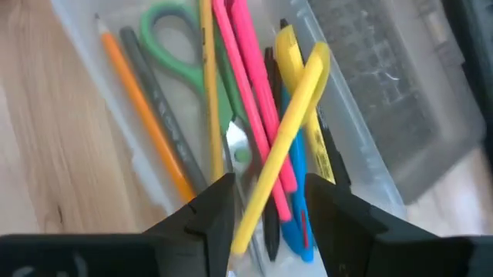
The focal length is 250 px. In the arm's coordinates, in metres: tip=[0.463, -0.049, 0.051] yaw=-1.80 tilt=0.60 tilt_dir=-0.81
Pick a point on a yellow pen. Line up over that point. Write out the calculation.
Yellow pen: pixel (216, 158)
Going straight down, the gripper lands at: (230, 180)
Offset right in the picture ~ -0.014 m
Offset up in the picture ~ 0.012 m
Picture right, in the arm's axes = (cos(yaw), sin(yaw)) = (cos(-1.80), sin(-1.80)) = (-0.227, -0.974)
Picture up, in the arm's axes = (-sin(yaw), cos(yaw)) = (0.974, -0.227)
Move = offset right * picture right + offset up * picture up = -0.014 * (-0.227, -0.974) + 0.012 * (0.974, -0.227) = (0.015, 0.011) m
Target = tip + move = (0.463, -0.049) + (0.015, 0.011) = (0.478, -0.038) m
Length of the move = sqrt(0.015**2 + 0.011**2) = 0.019 m
Lined up already (within 0.02 m)? 0.019 < 0.02, so yes
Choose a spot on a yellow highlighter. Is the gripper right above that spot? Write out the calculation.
Yellow highlighter: pixel (306, 95)
Going straight down, the gripper lands at: (230, 180)
Offset right in the picture ~ 0.037 m
Offset up in the picture ~ 0.052 m
Picture right, in the arm's axes = (cos(yaw), sin(yaw)) = (cos(-1.80), sin(-1.80)) = (-0.227, -0.974)
Picture up, in the arm's axes = (-sin(yaw), cos(yaw)) = (0.974, -0.227)
Move = offset right * picture right + offset up * picture up = 0.037 * (-0.227, -0.974) + 0.052 * (0.974, -0.227) = (0.042, -0.048) m
Target = tip + move = (0.463, -0.049) + (0.042, -0.048) = (0.505, -0.097) m
Length of the move = sqrt(0.042**2 + (-0.048)**2) = 0.064 m
Lined up (within 0.02 m)? 0.064 >= 0.02, so no
